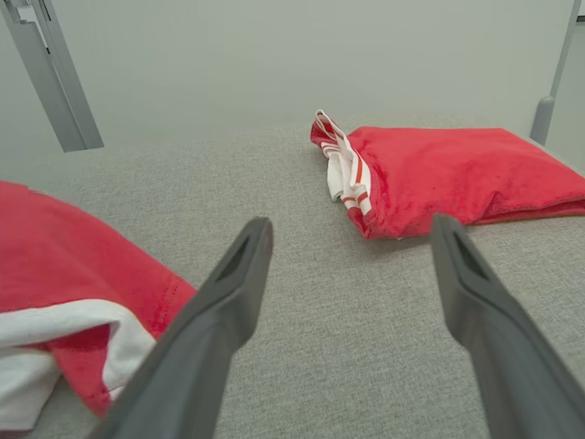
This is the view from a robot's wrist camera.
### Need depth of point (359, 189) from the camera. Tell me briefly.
The depth of point (359, 189) is 24.5 cm.

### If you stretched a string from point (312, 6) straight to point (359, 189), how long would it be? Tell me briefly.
The estimated distance from point (359, 189) to point (312, 6) is 55.5 cm.

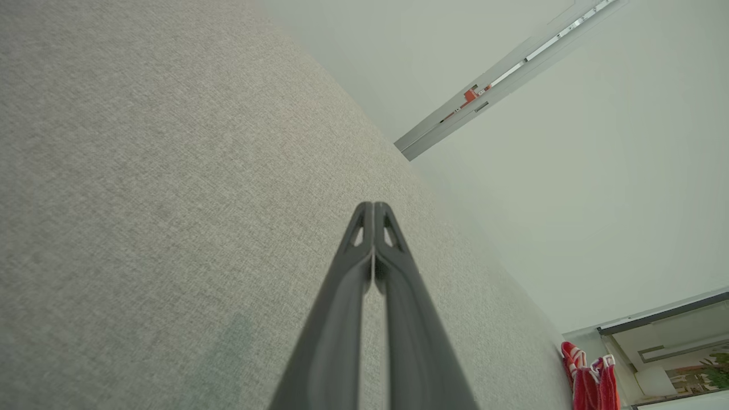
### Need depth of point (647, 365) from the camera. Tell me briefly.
The depth of point (647, 365) is 328.2 cm.

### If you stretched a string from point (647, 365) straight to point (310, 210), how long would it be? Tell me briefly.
The estimated distance from point (310, 210) to point (647, 365) is 523.4 cm.

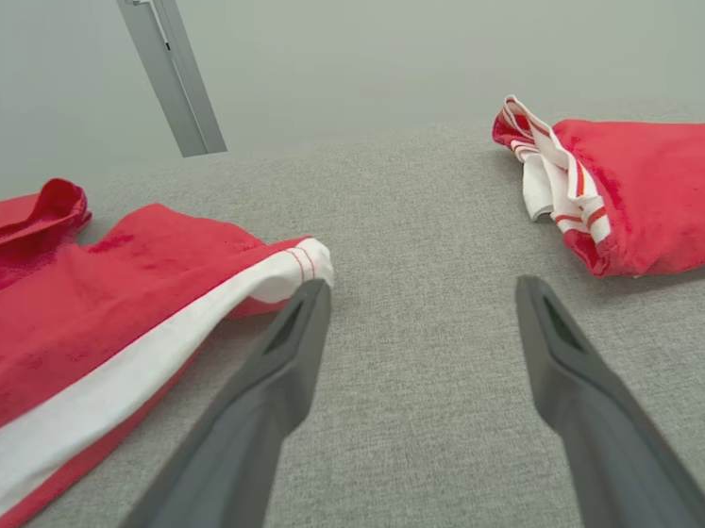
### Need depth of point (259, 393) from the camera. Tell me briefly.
The depth of point (259, 393) is 8.0 cm.

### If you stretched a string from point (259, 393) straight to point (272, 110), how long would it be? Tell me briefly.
The estimated distance from point (272, 110) to point (259, 393) is 70.1 cm.

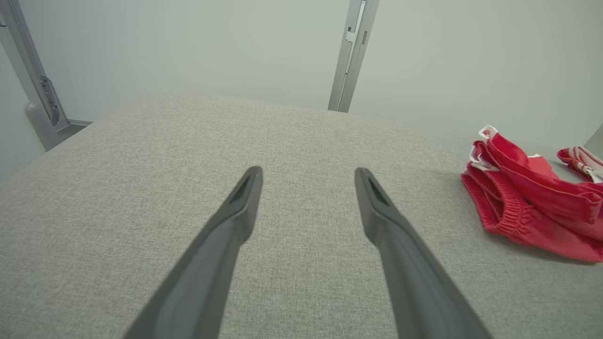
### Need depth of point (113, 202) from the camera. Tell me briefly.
The depth of point (113, 202) is 21.4 cm.

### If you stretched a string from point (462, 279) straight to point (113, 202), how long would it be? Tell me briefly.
The estimated distance from point (113, 202) to point (462, 279) is 33.1 cm.

